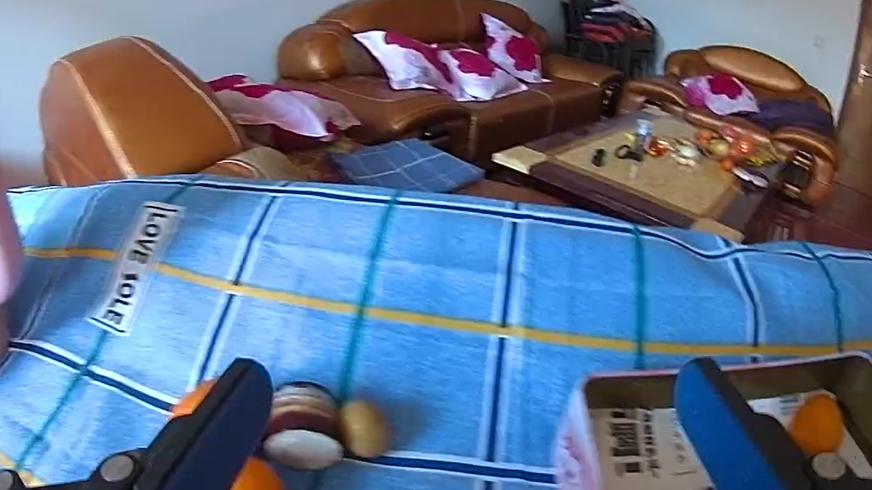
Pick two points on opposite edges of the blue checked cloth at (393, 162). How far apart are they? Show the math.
Real span ≈ 44.0 cm
Edge pixels: (333, 156), (484, 172)
Span in the image = √((484 - 333)² + (172 - 156)²) = 152 px
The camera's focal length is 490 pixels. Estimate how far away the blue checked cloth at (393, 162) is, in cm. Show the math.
Distance = focal length · real span / span in the image = 490 · 44.0 / 152 = 141.8 cm
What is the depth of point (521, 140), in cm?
240.8
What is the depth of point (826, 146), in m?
2.455
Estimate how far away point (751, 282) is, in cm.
28.1
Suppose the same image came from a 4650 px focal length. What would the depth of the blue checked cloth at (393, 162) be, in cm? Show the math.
Distance = focal length · real span / span in the image = 4650 · 44.0 / 152 = 1346.1 cm
